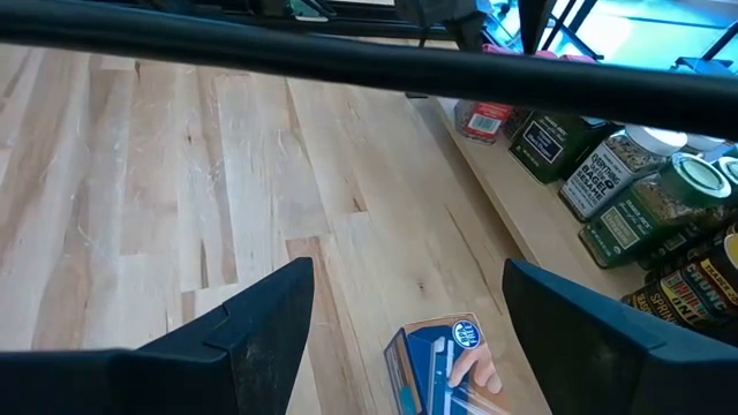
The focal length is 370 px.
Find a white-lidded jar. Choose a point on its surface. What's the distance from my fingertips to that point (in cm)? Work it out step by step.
Where the fingertips would meet: at (411, 273), depth ≈ 10.9 cm
White-lidded jar: at (631, 153), depth ≈ 31.4 cm
Ahead = object depth - fingertip depth = 31.4 - 10.9 = 20.5 cm
Right of the fingertips ≈ 20.6 cm
Down from the fingertips ≈ -6.6 cm
Total distance = sqrt(ahead^2 + right^2 + down^2) = sqrt(20.5^2 + 20.6^2 + (-6.6)^2) = 29.8 cm
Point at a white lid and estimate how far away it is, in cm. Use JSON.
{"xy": [662, 142], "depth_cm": 29.3}
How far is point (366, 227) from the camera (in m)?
0.368
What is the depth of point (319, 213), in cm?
36.6
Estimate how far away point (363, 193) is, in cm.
39.6
